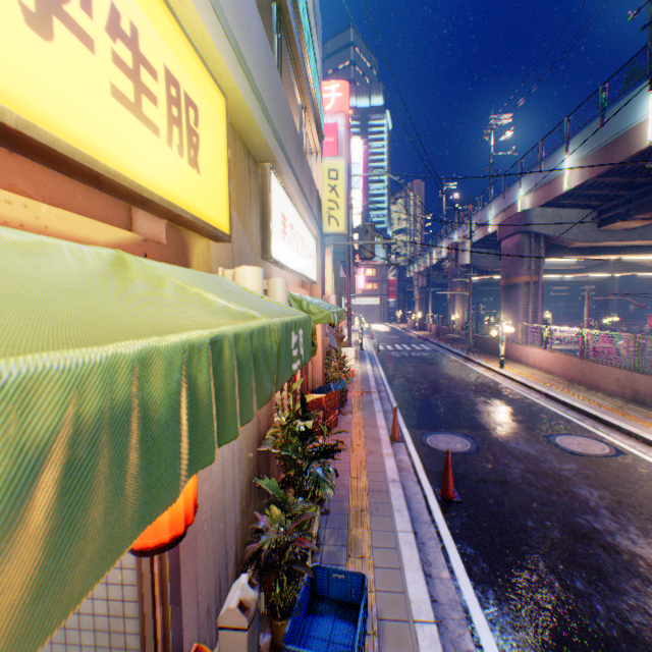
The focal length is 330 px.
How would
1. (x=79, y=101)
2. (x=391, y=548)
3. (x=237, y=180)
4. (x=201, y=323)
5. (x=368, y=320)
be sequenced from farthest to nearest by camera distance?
(x=368, y=320) → (x=391, y=548) → (x=237, y=180) → (x=79, y=101) → (x=201, y=323)

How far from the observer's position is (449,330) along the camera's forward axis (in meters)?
34.8

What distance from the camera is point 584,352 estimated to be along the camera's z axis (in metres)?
12.8

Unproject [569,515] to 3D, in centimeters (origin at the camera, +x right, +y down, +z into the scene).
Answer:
(401, 313, 536)

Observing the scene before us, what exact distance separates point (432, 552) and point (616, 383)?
35.9 ft

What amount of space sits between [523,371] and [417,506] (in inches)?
518

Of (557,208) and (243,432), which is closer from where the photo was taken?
(243,432)

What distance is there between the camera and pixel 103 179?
1.65 metres

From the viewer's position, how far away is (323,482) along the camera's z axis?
4.11 m

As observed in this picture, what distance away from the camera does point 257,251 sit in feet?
15.2

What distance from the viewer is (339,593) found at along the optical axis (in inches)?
142

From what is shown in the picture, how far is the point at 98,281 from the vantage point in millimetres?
1256

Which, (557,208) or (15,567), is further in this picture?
(557,208)

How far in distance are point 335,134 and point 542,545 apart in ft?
154

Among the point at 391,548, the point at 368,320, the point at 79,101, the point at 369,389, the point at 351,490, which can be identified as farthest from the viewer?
the point at 368,320

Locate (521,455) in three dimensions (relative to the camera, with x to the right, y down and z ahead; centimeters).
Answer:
(450, 300, 752)

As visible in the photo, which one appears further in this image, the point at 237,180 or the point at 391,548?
the point at 391,548

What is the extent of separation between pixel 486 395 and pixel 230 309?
13183mm

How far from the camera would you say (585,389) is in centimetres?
1242

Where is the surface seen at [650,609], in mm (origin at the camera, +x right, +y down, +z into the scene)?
(3690, 3226, 3707)

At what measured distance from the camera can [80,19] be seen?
148 cm

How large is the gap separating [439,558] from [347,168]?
1538cm

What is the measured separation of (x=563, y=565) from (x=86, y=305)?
6087 mm
